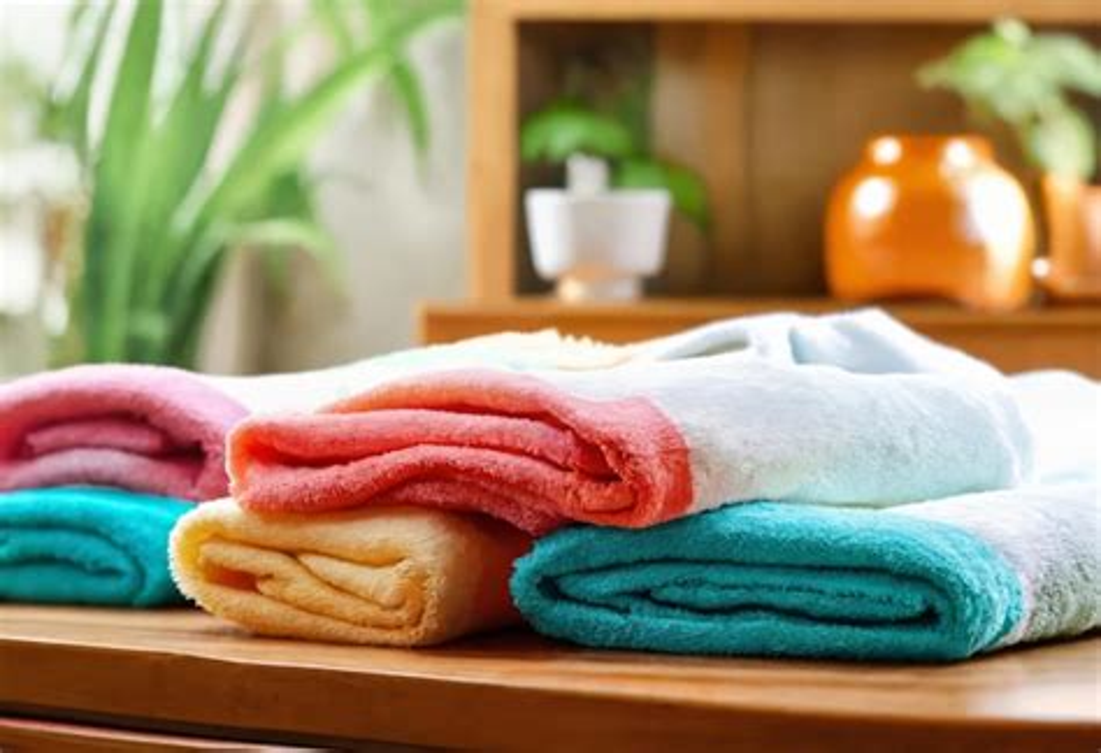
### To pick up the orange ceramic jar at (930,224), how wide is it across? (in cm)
~15.5 centimetres

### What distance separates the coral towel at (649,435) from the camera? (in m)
~1.252 metres

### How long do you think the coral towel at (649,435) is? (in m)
~0.307 metres

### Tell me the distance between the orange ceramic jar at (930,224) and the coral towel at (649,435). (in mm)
~2031 millimetres

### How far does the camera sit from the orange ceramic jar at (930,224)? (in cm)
~324.9 centimetres

